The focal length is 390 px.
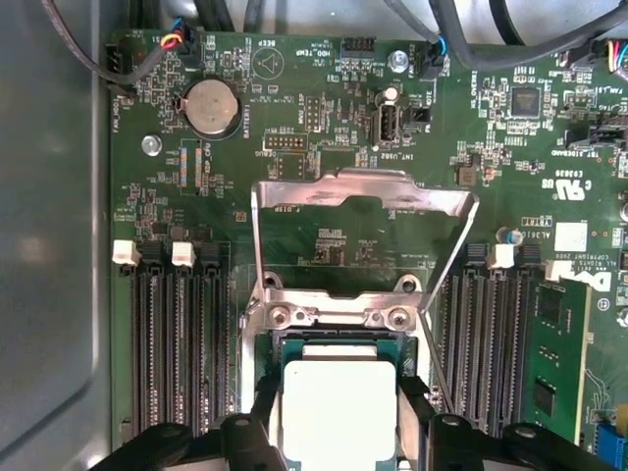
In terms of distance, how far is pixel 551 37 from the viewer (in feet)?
0.551

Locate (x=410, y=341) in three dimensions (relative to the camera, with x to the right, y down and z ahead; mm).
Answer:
(40, 42, 158)

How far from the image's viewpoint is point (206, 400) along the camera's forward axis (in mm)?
157

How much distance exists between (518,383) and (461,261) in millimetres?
57

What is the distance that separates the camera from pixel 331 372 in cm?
14.5

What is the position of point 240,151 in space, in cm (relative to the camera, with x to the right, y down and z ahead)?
(-2.9, -3.5, 15.3)

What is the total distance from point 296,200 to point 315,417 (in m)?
0.086

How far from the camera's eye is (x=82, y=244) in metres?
0.141

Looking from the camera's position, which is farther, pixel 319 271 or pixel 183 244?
pixel 319 271

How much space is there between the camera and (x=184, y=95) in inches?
5.73

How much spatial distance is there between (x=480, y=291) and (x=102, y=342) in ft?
0.499

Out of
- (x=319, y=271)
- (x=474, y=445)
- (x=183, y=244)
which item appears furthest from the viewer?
(x=319, y=271)

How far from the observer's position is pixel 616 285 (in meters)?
0.162

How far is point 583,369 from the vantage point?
0.420 ft

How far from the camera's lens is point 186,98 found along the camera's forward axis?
0.146 meters

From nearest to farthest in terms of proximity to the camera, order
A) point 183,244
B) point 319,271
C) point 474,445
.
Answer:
1. point 474,445
2. point 183,244
3. point 319,271

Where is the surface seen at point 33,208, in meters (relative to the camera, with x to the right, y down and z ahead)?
(-0.084, -0.010, 0.115)

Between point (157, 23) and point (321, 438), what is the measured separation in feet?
0.600

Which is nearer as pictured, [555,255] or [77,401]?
[77,401]

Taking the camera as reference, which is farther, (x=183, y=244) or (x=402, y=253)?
(x=402, y=253)

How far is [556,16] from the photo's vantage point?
0.549ft

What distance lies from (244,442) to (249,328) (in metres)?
0.063
